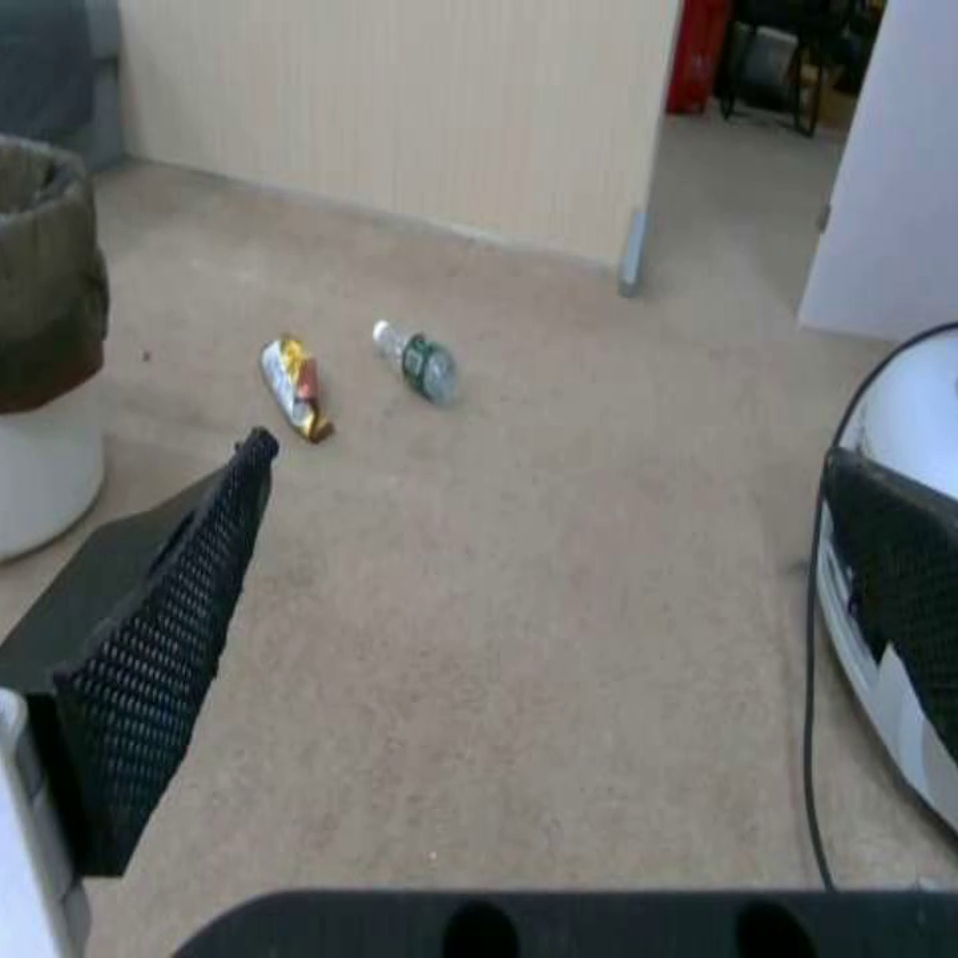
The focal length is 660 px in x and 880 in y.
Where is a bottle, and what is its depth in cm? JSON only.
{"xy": [418, 357], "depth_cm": 95.9}
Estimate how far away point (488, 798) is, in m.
0.544
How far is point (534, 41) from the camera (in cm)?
136.4
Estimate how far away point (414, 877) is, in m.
0.492
